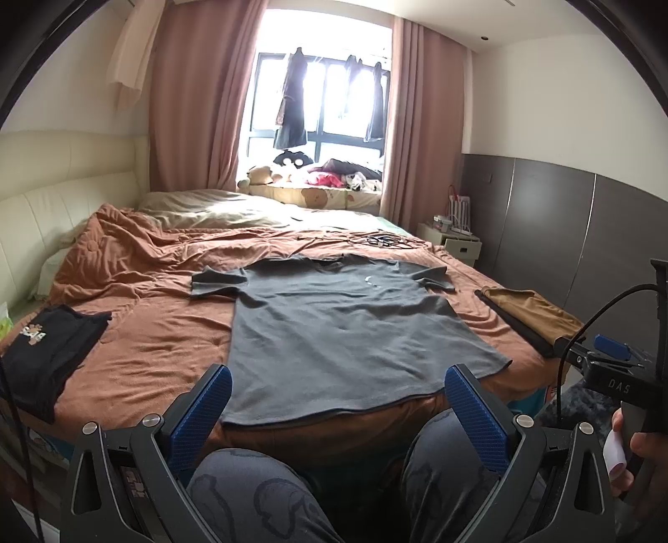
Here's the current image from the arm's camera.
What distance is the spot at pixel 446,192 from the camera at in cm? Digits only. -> 201
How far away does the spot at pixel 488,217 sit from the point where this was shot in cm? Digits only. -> 177
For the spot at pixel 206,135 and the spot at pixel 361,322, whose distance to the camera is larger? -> spot at pixel 206,135
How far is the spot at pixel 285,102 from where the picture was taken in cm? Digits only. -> 170
